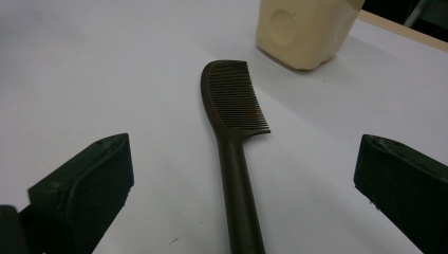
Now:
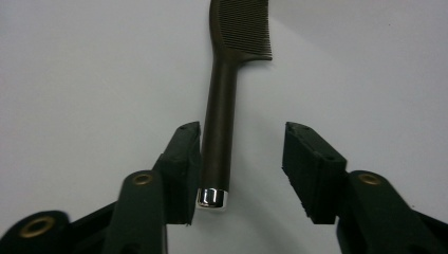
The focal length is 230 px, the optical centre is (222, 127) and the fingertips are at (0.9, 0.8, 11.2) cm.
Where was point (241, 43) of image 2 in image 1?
[238, 121]
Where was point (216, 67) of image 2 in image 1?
[222, 148]
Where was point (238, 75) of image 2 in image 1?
[244, 150]
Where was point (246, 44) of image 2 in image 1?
[243, 121]
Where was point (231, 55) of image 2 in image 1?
[234, 133]
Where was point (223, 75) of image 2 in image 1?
[233, 155]
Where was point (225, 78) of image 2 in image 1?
[235, 158]
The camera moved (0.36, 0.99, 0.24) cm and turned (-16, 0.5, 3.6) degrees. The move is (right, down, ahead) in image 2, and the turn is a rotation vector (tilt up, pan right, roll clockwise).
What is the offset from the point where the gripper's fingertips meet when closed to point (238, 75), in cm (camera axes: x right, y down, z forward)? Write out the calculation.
Same point in image 1: (244, 150)
Lens distortion: small
Without the rotation = (244, 150) rotated by (16, -0.5, -3.6) degrees = (242, 84)
Parallax in y = 84 − 75 = 9 px, too small to triangulate
Depth by eye ≈ 17.6 cm
Right of the camera = (x − centre x) × depth / focal length = (238 − 222) × 17.6 / 230 = 1.2 cm
Down from the camera = (y − centre y) × depth / focal length = (75 − 127) × 17.6 / 230 = -4.0 cm
From the fingertips = (right, down, depth) − fingertips = (1.2, -4.0, 17.6) − (0.9, 0.8, 11.2) = (0.3, -4.8, 6.4) cm
Would closing now pinch that exact spot? no
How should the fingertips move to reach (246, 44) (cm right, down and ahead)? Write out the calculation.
Same point in image 1: (243, 121)
Lens distortion: small
Without the rotation = (243, 121) rotated by (16, -0.5, -3.6) degrees = (239, 53)
Parallax in y = 53 − 44 = 9 px, too small to triangulate
Depth by eye ≈ 17.6 cm
Right of the camera = (x − centre x) × depth / focal length = (246 − 222) × 17.6 / 230 = 1.8 cm
Down from the camera = (y − centre y) × depth / focal length = (44 − 127) × 17.6 / 230 = -6.4 cm
From the fingertips = (right, down, depth) − fingertips = (1.8, -6.4, 17.6) − (0.9, 0.8, 11.2) = (0.9, -7.2, 6.4) cm
Would closing now pinch that exact spot? no
